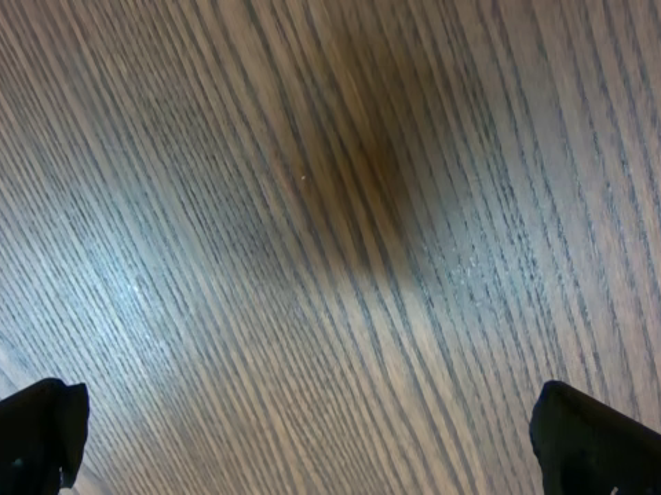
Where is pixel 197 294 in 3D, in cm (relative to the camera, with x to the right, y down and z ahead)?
(-5.1, 1.8, 16.8)

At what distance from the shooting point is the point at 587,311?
0.550ft

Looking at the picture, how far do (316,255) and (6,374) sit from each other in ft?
0.478

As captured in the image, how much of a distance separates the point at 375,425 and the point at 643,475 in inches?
4.95

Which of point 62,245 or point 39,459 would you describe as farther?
point 62,245

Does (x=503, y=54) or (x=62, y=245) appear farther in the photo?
(x=62, y=245)

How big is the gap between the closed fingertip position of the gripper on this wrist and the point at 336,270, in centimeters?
7.5

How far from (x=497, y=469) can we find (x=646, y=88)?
15.0 centimetres

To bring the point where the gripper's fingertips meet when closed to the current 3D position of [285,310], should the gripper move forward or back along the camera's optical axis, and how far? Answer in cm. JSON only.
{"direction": "forward", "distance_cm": 7.4}

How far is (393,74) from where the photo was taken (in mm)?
144

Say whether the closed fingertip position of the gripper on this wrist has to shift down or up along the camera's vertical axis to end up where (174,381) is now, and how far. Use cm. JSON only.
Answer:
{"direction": "down", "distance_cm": 2.2}

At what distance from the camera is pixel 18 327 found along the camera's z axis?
6.83 inches

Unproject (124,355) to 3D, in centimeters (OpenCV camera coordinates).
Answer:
(-8.5, 4.4, 17.6)

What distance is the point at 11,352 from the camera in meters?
0.177

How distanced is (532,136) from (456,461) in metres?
0.131

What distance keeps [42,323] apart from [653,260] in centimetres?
23.0

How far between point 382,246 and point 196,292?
0.072 meters

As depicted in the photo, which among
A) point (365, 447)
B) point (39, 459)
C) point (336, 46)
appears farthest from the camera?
point (365, 447)

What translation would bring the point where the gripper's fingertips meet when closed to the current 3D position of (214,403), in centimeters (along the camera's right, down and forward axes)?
(-3.9, 3.1, 8.8)

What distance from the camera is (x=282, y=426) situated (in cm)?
18.5

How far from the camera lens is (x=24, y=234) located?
0.161m

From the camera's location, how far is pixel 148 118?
14.8cm

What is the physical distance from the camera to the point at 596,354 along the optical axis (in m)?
0.173

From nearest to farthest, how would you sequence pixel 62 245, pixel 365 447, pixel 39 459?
pixel 39 459 → pixel 62 245 → pixel 365 447

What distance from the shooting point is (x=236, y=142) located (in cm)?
15.1

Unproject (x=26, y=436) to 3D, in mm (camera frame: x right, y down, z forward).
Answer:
(-53, 33, 72)
